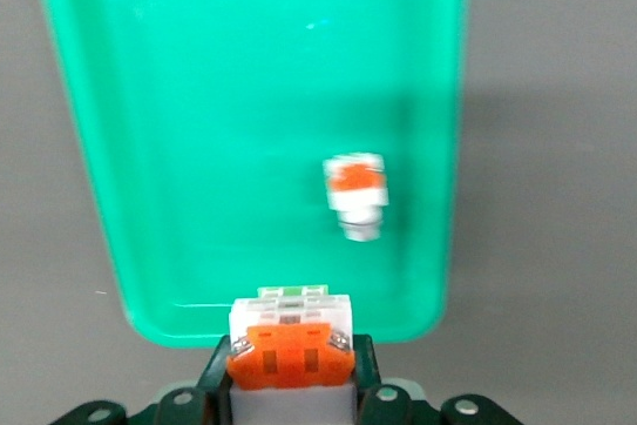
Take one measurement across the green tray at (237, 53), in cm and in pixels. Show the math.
Actual span ≈ 26.6 cm
Opposite edges: (79, 133), (456, 133)
Apparent span = 456 − 79 = 377 px
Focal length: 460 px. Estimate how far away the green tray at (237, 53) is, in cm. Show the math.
Depth = focal length × actual span ÷ apparent span = 460 × 26.6 ÷ 377 = 32.5 cm
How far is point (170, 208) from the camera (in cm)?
37.4
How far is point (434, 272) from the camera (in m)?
0.363
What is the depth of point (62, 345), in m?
0.434
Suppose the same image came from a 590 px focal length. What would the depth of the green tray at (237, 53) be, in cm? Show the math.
Depth = focal length × actual span ÷ apparent span = 590 × 26.6 ÷ 377 = 41.6 cm
